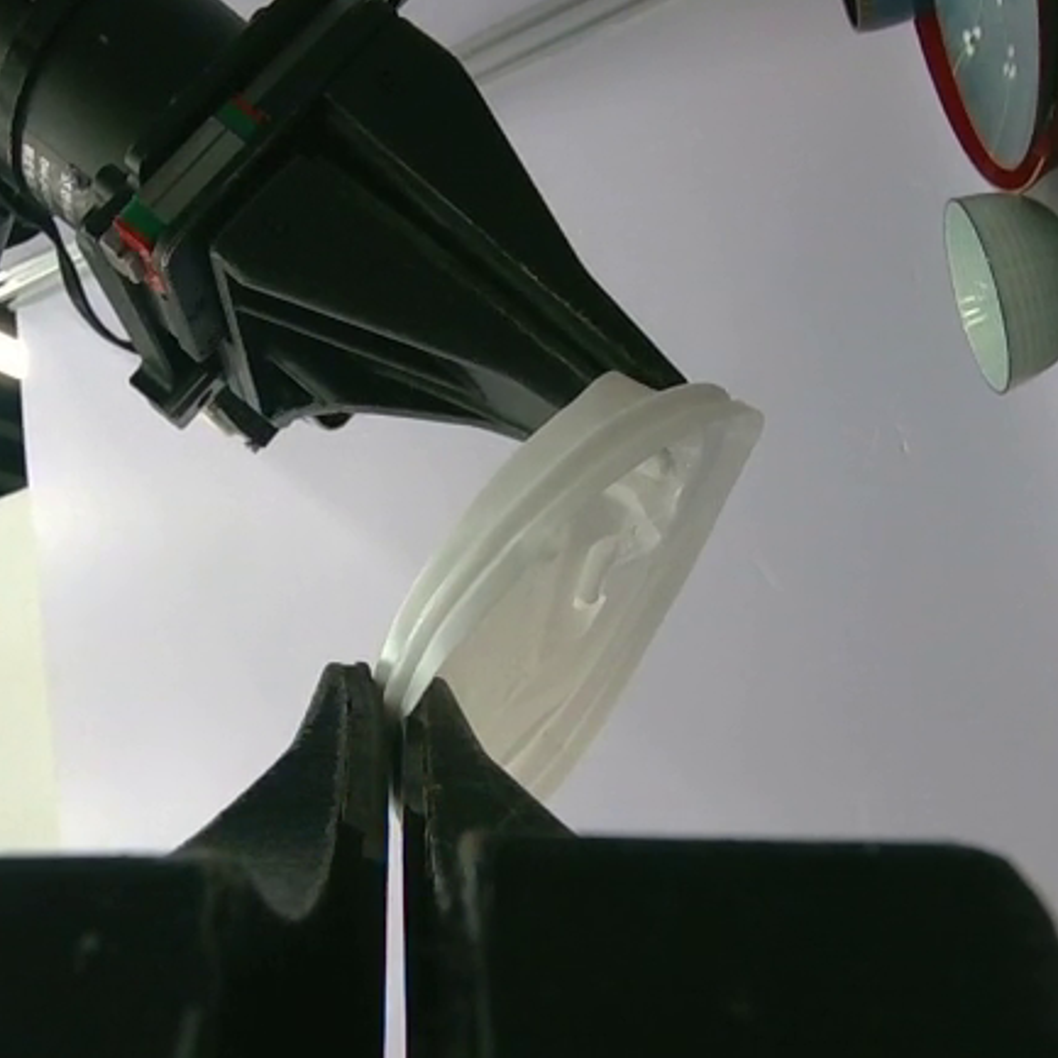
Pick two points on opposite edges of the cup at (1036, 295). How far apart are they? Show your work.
Real span ≈ 9.2 cm
Opposite edges: (1014, 196), (1052, 363)
Span in pixels = sqrt((1052 - 1014)^2 + (363 - 196)^2) = 171 px
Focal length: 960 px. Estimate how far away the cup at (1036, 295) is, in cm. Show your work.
Depth = focal length * real span / span in pixels = 960 * 9.2 / 171 = 51.6 cm
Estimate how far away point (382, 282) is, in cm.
15.5
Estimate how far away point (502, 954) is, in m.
0.034
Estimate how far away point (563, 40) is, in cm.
82.9
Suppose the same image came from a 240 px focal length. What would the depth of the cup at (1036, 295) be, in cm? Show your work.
Depth = focal length * real span / span in pixels = 240 * 9.2 / 171 = 12.9 cm
